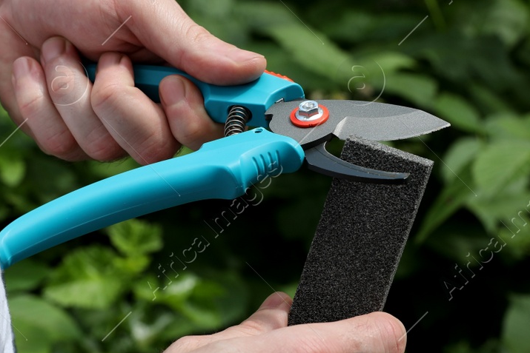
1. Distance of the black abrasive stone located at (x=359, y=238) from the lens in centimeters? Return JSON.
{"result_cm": 57.5}
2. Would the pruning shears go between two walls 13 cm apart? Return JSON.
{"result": true}
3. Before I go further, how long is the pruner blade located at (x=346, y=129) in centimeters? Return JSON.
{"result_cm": 8.0}
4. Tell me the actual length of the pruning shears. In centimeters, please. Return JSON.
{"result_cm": 19.8}
